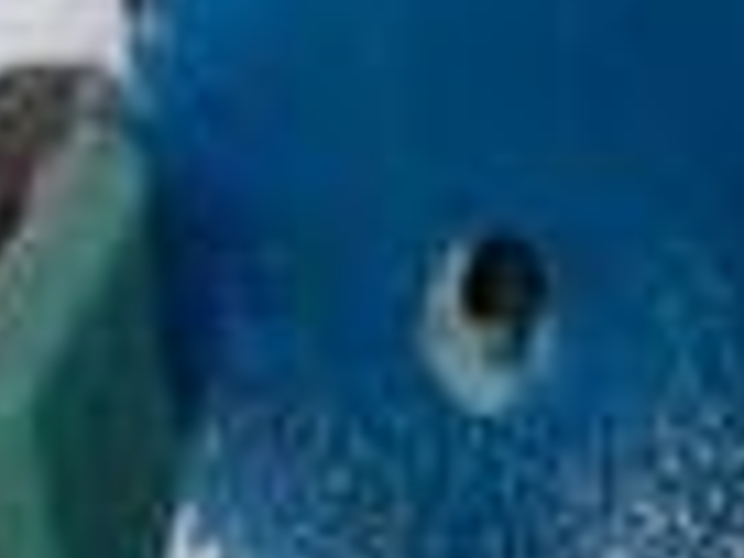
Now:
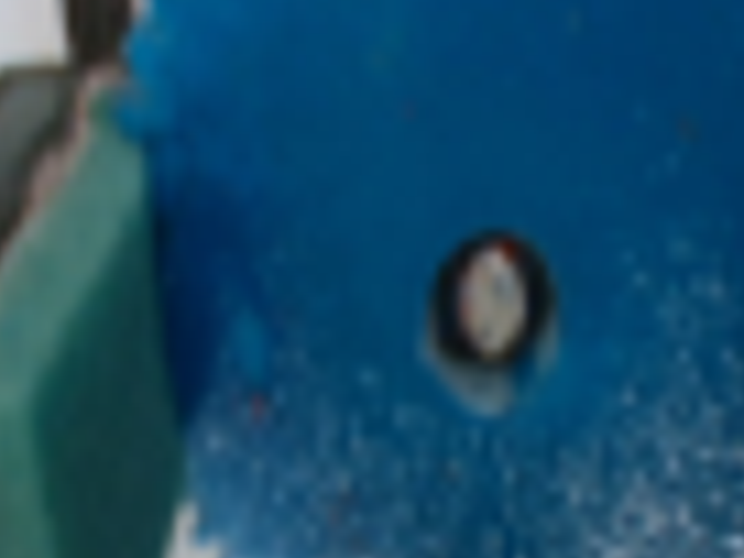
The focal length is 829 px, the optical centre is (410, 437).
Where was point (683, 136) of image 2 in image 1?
moved
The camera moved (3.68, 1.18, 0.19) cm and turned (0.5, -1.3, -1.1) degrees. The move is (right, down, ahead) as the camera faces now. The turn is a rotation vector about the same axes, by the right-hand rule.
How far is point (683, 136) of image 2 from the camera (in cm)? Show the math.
Match in image 1: it moved, so can't triangulate
Estimated depth ≈ 9.1 cm
